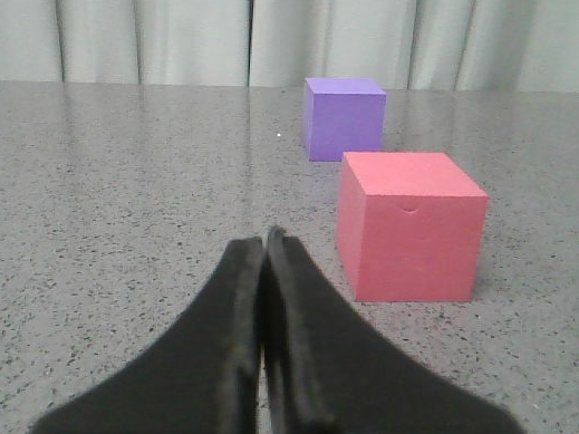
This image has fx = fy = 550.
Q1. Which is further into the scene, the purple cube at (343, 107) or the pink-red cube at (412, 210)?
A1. The purple cube.

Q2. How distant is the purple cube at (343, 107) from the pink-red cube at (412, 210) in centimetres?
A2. 20 cm.

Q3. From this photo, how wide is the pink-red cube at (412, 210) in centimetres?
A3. 8 cm.

